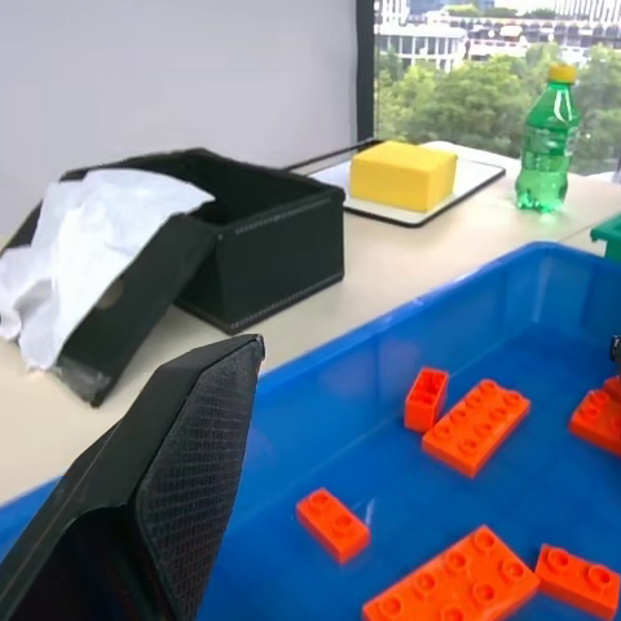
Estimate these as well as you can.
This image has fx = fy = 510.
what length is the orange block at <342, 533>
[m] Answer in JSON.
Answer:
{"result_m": 0.032}
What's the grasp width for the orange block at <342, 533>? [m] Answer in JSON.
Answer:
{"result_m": 0.017}
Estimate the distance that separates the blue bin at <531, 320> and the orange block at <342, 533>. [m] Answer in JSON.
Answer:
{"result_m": 0.223}
